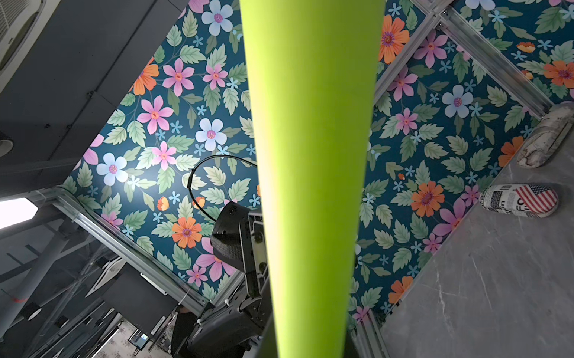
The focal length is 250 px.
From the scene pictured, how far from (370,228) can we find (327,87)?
0.778 m

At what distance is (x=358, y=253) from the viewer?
77.8 centimetres

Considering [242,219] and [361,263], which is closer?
[242,219]

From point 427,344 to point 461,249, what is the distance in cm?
22.5

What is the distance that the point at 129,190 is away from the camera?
758 mm

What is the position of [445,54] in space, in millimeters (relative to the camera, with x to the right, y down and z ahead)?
(454, -332, 666)

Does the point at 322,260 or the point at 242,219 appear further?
the point at 242,219

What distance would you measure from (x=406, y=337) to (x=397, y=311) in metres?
0.080

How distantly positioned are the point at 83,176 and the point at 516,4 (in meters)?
1.161

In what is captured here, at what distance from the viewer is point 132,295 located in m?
0.882

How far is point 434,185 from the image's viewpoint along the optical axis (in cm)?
73.0

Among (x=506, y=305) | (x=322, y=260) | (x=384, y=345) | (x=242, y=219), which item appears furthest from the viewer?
(x=384, y=345)

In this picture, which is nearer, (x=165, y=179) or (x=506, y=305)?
(x=506, y=305)

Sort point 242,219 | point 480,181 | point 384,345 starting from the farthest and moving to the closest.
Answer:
1. point 480,181
2. point 384,345
3. point 242,219

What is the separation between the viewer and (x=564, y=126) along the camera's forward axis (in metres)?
0.533

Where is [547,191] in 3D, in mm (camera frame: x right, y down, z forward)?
(521, 23, 476)

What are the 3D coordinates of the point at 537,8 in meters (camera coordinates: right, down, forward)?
(0.518, -0.330, 0.464)

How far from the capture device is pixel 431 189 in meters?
0.732

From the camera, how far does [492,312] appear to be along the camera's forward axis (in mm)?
479

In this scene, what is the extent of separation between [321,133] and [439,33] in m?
0.835

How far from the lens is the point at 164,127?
2.394 feet

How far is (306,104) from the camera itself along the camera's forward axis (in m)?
0.043

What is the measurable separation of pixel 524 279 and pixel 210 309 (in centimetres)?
61.5
